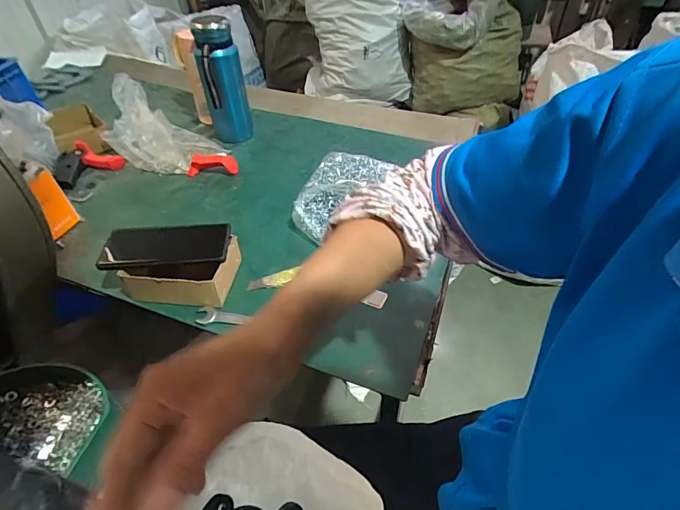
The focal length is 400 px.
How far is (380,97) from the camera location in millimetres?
1854

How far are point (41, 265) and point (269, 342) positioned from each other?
0.373m

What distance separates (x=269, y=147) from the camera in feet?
2.817

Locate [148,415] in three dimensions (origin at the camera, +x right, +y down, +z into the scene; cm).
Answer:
(-10.4, 8.8, 22.6)

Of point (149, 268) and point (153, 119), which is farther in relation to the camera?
point (153, 119)

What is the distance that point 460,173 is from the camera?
315mm

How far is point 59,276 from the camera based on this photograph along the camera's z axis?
21.77 inches

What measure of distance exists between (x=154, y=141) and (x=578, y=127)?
28.18 inches

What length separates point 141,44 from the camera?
3.550ft

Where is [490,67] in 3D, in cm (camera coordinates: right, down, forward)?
(51.5, -63.9, 134.6)

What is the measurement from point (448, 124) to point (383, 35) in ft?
2.369

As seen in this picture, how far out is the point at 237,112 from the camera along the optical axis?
0.791 metres

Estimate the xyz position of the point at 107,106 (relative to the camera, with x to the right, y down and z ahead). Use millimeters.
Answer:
(-477, -306, 857)

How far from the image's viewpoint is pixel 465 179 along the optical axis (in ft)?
1.018

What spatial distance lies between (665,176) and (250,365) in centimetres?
23.3

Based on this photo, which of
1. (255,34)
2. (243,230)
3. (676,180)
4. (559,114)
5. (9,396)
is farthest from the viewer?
(255,34)

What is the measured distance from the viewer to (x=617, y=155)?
204mm

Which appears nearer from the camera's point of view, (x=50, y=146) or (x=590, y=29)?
(x=50, y=146)

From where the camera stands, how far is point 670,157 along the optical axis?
0.179 metres

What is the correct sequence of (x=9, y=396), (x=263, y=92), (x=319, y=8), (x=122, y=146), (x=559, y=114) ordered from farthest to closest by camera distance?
(x=319, y=8), (x=263, y=92), (x=122, y=146), (x=9, y=396), (x=559, y=114)

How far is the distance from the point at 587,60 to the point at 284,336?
1015 millimetres

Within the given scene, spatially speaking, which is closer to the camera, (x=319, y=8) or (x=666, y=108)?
(x=666, y=108)

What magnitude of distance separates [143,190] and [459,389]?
4.021 ft
